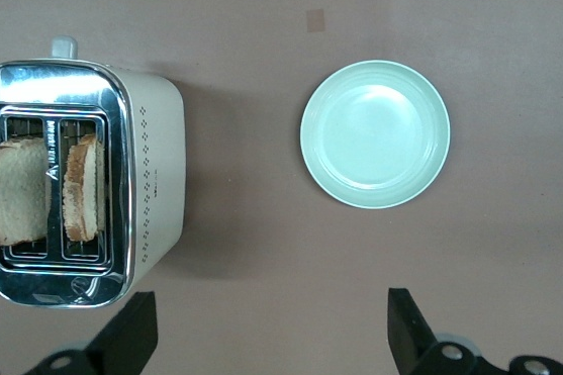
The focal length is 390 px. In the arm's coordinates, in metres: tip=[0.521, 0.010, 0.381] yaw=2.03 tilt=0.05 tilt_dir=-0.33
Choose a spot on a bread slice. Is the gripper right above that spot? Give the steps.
Bread slice: pixel (9, 171)
Spot straight below the gripper: (302, 160)
Offset right in the image ≈ -0.263 m
Offset up in the image ≈ 0.023 m, ignoring height (the point only appears below the landing spot because of the viewpoint)
Image right, in the arm's axes = (cos(yaw), sin(yaw)) = (cos(2.03), sin(2.03)) = (-0.443, 0.896)
Image up, in the arm's axes = (-sin(yaw), cos(yaw)) = (-0.896, -0.443)
Move = offset right × image right + offset up × image up = -0.263 × (-0.443, 0.896) + 0.023 × (-0.896, -0.443) = (0.096, -0.246) m
New position = tip + move = (0.521, 0.010) + (0.096, -0.246) = (0.617, -0.236) m
Distance to move = √(0.096² + (-0.246)²) = 0.264 m
Lined up (within 0.02 m)? 0.264 ≥ 0.02, so no
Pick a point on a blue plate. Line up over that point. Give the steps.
Blue plate: pixel (375, 131)
Spot straight below the gripper: (302, 160)
Offset right in the image ≈ 0.100 m
Offset up in the image ≈ 0.038 m
Image right, in the arm's axes = (cos(yaw), sin(yaw)) = (cos(2.03), sin(2.03)) = (-0.443, 0.896)
Image up, in the arm's axes = (-sin(yaw), cos(yaw)) = (-0.896, -0.443)
Move = offset right × image right + offset up × image up = 0.100 × (-0.443, 0.896) + 0.038 × (-0.896, -0.443) = (-0.078, 0.073) m
New position = tip + move = (0.521, 0.010) + (-0.078, 0.073) = (0.443, 0.083) m
Distance to move = √((-0.078)² + 0.073²) = 0.107 m
Already lined up (within 0.02 m)? 0.107 ≥ 0.02, so no
